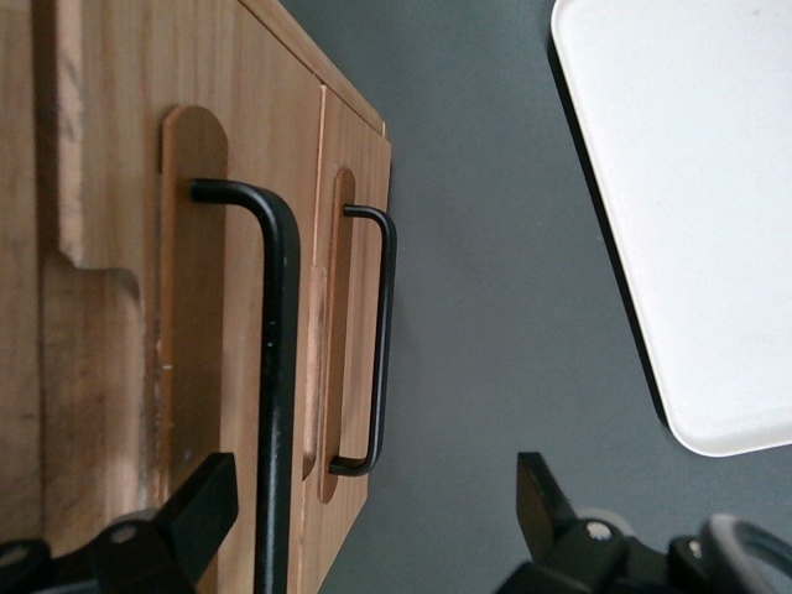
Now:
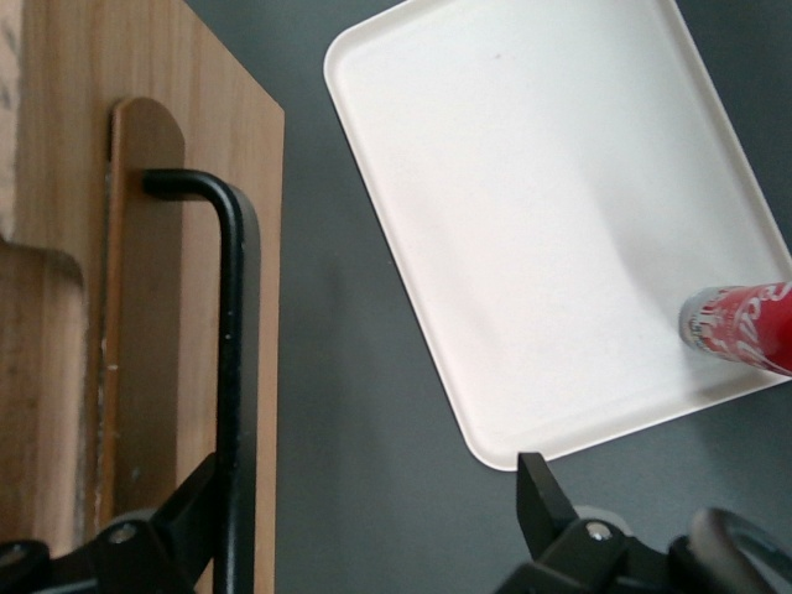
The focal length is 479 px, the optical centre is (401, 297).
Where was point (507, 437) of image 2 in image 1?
[709, 422]
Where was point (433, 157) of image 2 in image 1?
[665, 127]
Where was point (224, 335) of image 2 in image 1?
moved
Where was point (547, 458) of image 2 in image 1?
[748, 449]
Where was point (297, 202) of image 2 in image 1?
[503, 166]
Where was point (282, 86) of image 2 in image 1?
[495, 34]
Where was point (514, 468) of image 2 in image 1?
[713, 452]
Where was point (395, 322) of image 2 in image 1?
[601, 299]
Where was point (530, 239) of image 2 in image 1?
[764, 222]
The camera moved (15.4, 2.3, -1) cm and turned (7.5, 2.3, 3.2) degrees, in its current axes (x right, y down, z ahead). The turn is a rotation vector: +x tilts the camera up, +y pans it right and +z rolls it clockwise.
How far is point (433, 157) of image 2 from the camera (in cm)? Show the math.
Match in image 1: (665, 127)
Lens distortion: small
Corrected for the turn = (665, 127) rotated by (-7.5, -2.3, -3.2) degrees = (624, 185)
Parallax in x = 624 - 433 = 191 px
Pixels from centre = 624 - 401 = 223 px
Depth = (focal length * move right - pixels from centre * move ahead) / parallax = (479 * 15.4 - 223 * (-1)) / 191 = (7376.6 - (-223)) / 191 = 7599.6 / 191 = 39.8 cm
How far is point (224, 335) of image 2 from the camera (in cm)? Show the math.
Match in image 1: it moved, so can't triangulate
Depth: about 12.6 cm
